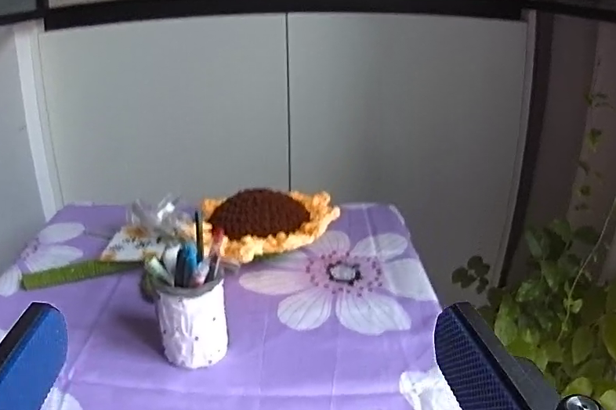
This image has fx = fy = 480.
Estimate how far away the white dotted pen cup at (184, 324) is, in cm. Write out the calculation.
Physical span ≈ 6.4 cm
Edges: (160, 327), (225, 320)
Apparent span = √((225 − 160)² + (327 − 320)²) = 65 px
Distance = focal length × physical span / apparent span = 480 × 6.4 / 65 = 47.3 cm
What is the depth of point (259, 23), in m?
0.903
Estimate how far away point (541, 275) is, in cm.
64.2
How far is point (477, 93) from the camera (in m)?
0.933
